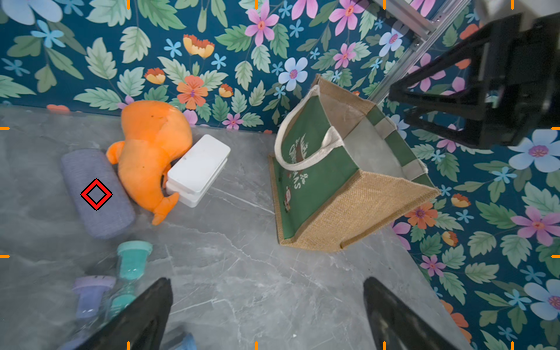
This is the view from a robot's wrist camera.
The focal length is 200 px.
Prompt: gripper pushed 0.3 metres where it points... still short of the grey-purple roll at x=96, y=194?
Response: No.

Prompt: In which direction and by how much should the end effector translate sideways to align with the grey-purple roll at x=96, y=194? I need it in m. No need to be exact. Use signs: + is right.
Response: -0.26

